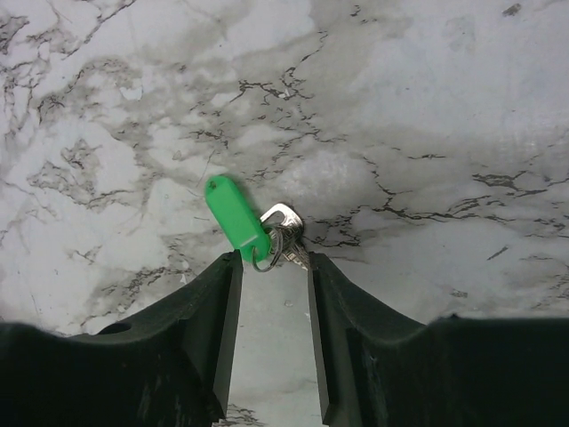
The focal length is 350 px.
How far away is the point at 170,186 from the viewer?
192mm

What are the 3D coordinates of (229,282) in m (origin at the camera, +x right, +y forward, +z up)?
(-0.020, 0.122, -0.023)

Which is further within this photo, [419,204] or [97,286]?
[97,286]

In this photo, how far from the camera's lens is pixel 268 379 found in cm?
19.3

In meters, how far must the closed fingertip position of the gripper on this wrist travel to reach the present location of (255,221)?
0.031

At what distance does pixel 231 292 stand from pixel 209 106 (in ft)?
0.318

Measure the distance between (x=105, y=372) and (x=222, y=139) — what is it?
0.461 ft

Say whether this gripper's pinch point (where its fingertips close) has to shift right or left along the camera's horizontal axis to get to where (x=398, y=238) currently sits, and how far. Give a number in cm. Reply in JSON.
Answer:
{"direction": "right", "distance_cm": 5.4}

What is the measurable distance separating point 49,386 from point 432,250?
0.461ft

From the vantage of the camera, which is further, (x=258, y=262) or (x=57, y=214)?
(x=57, y=214)

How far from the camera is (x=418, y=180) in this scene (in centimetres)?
14.4

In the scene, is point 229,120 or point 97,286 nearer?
point 229,120

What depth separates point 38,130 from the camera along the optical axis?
22.3cm

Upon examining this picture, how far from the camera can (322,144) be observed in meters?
0.156

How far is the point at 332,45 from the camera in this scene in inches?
5.76

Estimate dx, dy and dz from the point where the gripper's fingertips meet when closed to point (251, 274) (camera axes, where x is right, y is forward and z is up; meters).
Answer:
(-0.013, 0.035, -0.011)

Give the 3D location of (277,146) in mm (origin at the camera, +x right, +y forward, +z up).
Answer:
(-4, 164, 33)

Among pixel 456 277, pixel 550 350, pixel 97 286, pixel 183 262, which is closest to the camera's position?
pixel 550 350

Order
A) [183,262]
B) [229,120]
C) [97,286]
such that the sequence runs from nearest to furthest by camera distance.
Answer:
[229,120] → [183,262] → [97,286]

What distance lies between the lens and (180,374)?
0.070m

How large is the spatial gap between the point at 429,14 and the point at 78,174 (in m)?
0.211

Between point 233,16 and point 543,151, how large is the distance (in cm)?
14.1

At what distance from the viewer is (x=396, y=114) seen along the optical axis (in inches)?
5.60

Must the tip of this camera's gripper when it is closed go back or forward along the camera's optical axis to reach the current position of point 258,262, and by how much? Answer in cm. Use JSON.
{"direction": "forward", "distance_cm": 3.2}

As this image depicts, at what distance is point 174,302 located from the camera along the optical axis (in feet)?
0.295

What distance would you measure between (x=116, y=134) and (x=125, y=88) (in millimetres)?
27

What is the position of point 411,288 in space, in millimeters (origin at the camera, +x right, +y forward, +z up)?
(55, 154, -32)
